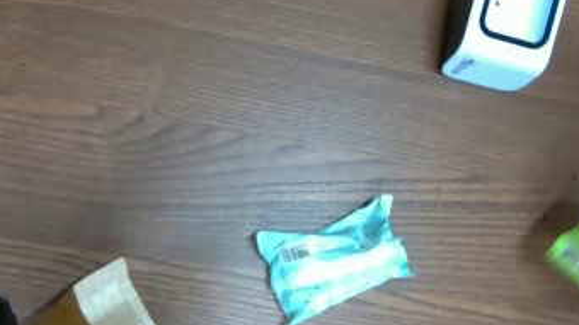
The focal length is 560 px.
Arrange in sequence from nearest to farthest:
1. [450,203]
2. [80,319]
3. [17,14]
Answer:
[80,319] → [17,14] → [450,203]

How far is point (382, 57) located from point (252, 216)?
0.20 meters

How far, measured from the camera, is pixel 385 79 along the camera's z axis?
0.54 m

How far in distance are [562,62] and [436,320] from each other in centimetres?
31.1

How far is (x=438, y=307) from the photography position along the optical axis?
0.52 meters

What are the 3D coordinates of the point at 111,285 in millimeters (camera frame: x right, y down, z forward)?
(-145, 100, 458)

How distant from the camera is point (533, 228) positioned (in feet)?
1.80

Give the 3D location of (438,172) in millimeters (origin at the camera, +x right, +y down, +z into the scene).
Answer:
(146, 10, 540)

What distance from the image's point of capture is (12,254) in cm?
45.9

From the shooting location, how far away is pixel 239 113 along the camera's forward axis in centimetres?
51.2

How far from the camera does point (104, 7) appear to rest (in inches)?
19.83

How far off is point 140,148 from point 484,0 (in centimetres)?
33.9

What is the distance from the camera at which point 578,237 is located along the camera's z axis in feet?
1.52

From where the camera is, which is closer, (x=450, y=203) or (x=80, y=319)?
(x=80, y=319)

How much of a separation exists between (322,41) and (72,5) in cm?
23.4

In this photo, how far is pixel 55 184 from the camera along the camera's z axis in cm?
47.3

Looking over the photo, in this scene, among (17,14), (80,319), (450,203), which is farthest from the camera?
(450,203)

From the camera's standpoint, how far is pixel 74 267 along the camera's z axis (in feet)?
1.53

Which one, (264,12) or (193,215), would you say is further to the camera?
(264,12)

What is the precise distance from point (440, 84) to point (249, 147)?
0.676 ft

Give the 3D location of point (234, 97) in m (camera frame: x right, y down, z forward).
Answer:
(-0.051, -0.060, 0.513)

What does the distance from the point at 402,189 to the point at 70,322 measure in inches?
12.14
